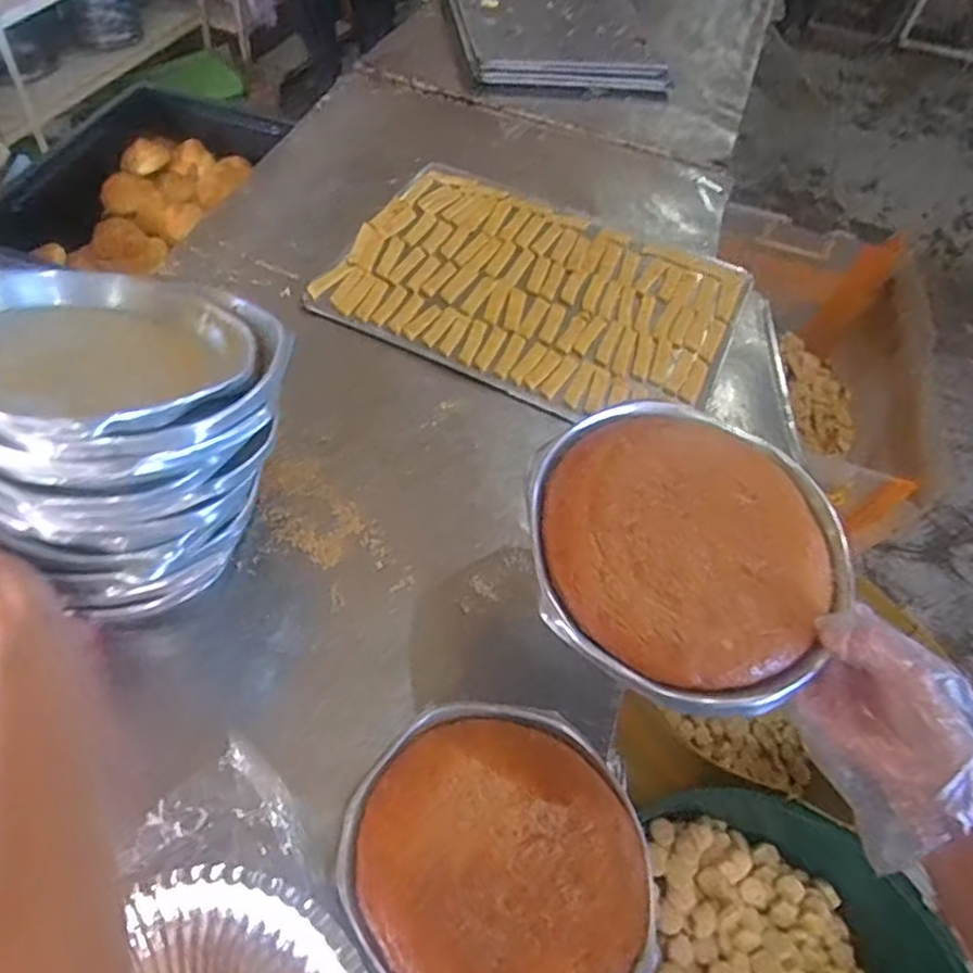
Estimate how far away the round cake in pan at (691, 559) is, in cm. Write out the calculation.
Opposite edges: (536, 563), (853, 563)
Physical span ≈ 19.7 cm
Span in pixels = 853 - 536 = 317 px
Focal length ≈ 670 px
Depth = focal length * physical span / span in pixels = 670 * 19.7 / 317 = 41.6 cm
